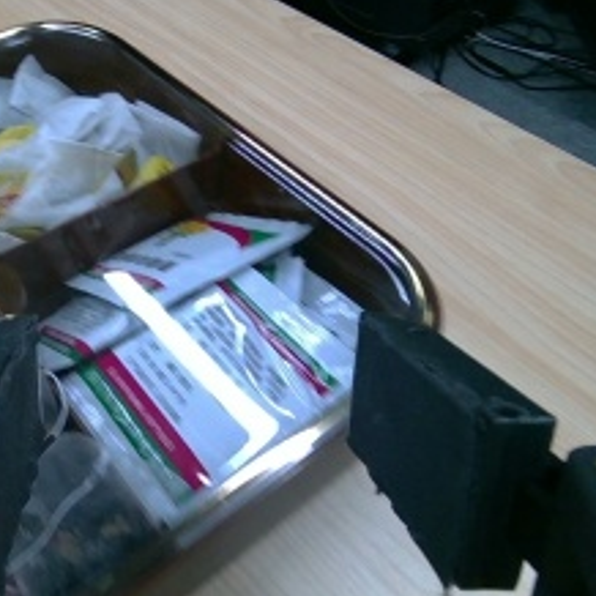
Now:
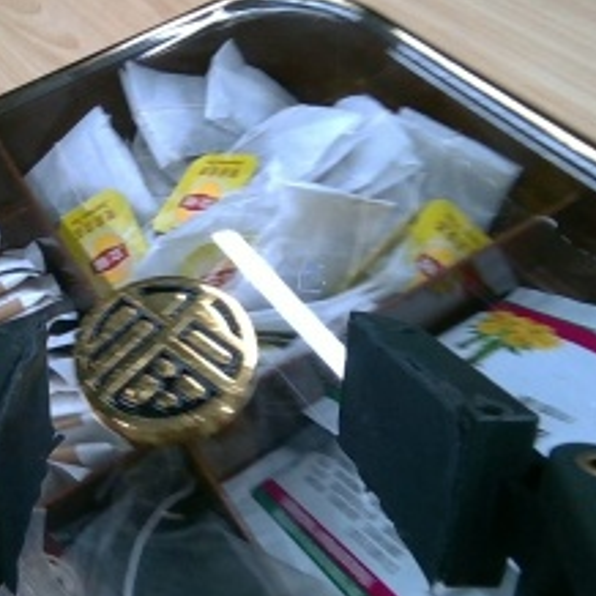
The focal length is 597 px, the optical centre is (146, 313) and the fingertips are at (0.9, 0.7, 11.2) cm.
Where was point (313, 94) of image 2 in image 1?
[86, 91]
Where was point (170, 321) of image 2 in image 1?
out of view
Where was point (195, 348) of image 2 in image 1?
out of view
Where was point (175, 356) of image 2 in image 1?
out of view
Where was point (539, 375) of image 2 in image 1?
[189, 244]
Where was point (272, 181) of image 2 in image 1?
[42, 138]
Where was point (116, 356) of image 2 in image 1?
out of view
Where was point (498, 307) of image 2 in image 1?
[190, 219]
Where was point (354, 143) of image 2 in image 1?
[100, 118]
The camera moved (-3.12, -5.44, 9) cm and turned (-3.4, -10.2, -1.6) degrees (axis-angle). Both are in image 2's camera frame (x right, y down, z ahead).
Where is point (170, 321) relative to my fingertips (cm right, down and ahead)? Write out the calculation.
In image 1: out of view, so can't triangulate
Depth ≈ 11.1 cm
Right of the camera = (x - centre x) * depth / focal length = (170 - 146) * 11.1 / 597 = 0.4 cm
Down from the camera = (y - centre y) * depth / focal length = (321 - 313) * 11.1 / 597 = 0.1 cm
Offset = (right, down, depth) - fingertips = (0.4, 0.1, 11.1) - (0.9, 0.7, 11.2) = (-0.5, -0.6, -0.1) cm
Would closing now pinch that exact spot? yes
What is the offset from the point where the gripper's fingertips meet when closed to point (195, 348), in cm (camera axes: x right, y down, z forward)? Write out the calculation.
In image 1: out of view, so can't triangulate
Depth ≈ 10.6 cm
Right of the camera = (x - centre x) * depth / focal length = (195 - 146) * 10.6 / 597 = 0.9 cm
Down from the camera = (y - centre y) * depth / focal length = (348 - 313) * 10.6 / 597 = 0.6 cm
Offset = (right, down, depth) - fingertips = (0.9, 0.6, 10.6) - (0.9, 0.7, 11.2) = (0.0, -0.1, -0.6) cm
Would closing now pinch that exact spot? yes
